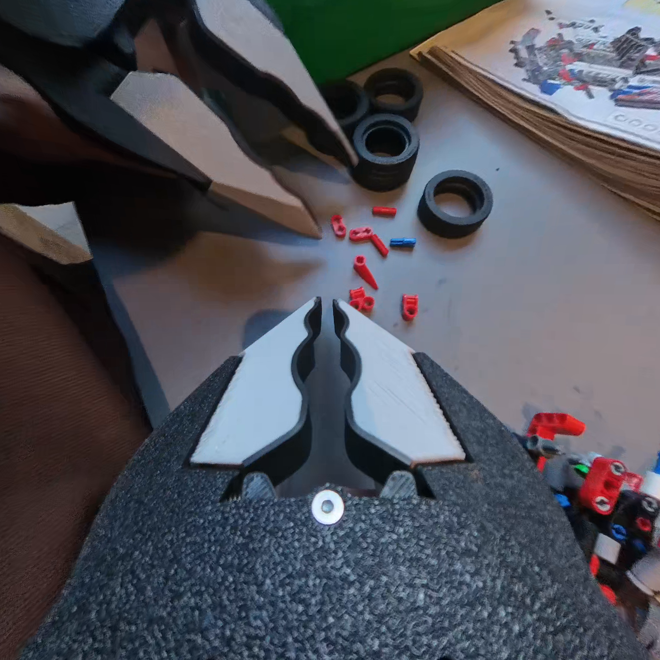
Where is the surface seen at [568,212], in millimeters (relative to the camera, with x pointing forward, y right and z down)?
(183, 157, -77)

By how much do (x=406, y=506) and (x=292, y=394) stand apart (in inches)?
1.60

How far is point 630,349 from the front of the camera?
0.516 feet

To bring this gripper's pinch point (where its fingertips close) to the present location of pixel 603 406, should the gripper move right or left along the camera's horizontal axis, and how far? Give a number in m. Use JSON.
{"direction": "right", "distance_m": 0.148}

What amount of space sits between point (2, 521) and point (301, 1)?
0.286 meters

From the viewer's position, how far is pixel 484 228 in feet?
0.593

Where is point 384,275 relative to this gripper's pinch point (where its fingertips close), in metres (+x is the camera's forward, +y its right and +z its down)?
(0.020, 0.035, -0.020)

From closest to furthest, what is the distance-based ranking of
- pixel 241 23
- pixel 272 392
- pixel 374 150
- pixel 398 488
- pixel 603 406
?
pixel 398 488 → pixel 272 392 → pixel 241 23 → pixel 603 406 → pixel 374 150

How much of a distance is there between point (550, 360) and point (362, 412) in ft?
0.464

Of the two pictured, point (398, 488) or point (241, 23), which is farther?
point (241, 23)

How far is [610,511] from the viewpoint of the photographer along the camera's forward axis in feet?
0.364

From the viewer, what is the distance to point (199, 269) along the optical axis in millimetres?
176

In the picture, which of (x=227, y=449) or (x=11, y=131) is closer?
(x=227, y=449)

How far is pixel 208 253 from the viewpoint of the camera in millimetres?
179

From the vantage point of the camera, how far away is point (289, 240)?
0.181m

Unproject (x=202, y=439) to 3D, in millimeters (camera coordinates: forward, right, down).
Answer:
(68, -31, 27)

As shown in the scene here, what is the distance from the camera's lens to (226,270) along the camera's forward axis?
0.176 m

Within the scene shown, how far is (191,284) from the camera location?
173 mm

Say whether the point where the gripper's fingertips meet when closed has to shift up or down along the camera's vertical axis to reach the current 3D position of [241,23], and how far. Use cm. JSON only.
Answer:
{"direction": "up", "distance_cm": 11.9}

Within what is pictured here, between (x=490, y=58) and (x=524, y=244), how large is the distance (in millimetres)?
149

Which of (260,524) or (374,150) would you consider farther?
(374,150)

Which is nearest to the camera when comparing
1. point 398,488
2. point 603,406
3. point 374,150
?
point 398,488

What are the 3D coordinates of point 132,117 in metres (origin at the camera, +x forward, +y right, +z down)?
(0.105, -0.075, -0.080)

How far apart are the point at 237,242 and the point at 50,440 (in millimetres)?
135

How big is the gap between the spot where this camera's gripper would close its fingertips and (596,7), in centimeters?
32.2

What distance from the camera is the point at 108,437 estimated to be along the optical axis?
139mm

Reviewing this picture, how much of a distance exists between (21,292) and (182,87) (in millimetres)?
121
